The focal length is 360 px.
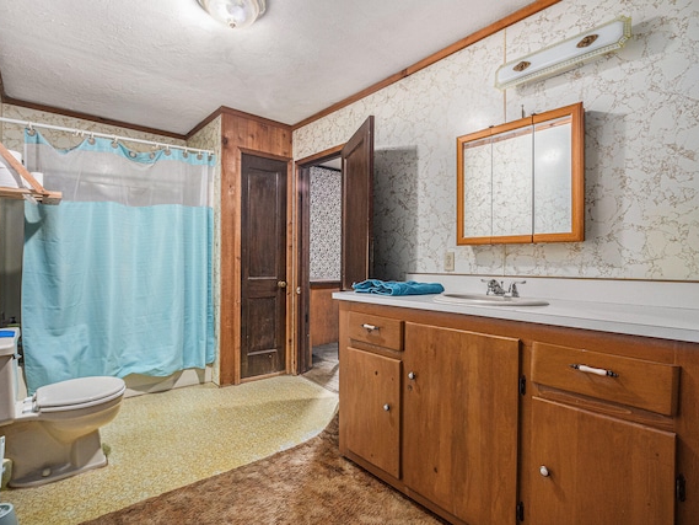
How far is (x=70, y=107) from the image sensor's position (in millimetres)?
3038

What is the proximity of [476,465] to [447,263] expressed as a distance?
1.13 metres

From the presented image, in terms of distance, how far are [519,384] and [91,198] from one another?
305 cm

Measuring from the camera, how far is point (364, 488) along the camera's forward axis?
176cm

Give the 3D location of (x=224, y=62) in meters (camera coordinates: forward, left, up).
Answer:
(2.37, 0.84, 1.34)

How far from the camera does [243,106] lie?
10.2 feet

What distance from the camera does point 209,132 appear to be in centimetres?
335

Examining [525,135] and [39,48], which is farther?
[39,48]

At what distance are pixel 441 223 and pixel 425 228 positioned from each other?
0.40 ft

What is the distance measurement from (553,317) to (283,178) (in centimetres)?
290

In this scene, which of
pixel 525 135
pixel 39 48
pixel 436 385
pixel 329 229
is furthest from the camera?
pixel 329 229

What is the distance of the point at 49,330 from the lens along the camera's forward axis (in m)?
2.49

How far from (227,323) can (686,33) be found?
3343 mm

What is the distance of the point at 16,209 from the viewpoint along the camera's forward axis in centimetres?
254

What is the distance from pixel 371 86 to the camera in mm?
2721

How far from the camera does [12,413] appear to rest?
1623mm

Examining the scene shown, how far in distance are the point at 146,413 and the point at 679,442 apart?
2.95 meters

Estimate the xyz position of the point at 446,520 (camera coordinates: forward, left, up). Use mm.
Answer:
(1527, -408, -1091)

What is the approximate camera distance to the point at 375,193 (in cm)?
270

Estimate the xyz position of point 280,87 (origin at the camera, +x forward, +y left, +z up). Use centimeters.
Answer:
(276, 54, 135)

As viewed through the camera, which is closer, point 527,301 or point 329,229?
point 527,301

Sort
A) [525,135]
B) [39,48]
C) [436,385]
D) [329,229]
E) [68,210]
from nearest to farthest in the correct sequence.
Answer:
1. [436,385]
2. [525,135]
3. [39,48]
4. [68,210]
5. [329,229]

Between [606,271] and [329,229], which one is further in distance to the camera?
[329,229]
